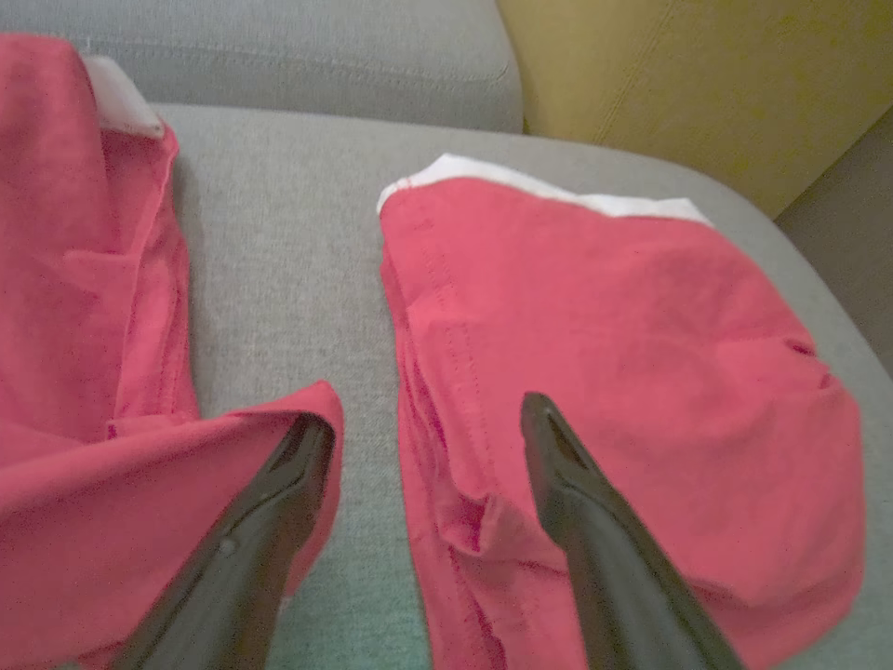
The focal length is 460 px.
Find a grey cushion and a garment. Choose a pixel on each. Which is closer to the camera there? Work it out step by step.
Grey cushion: at (377, 59), depth ≈ 36.7 cm
Garment: at (583, 299), depth ≈ 15.6 cm
Compare the depths: 15.6 < 36.7
Closer to the camera: garment
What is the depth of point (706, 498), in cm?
13.7
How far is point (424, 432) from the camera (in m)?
0.145
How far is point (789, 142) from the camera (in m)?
0.424
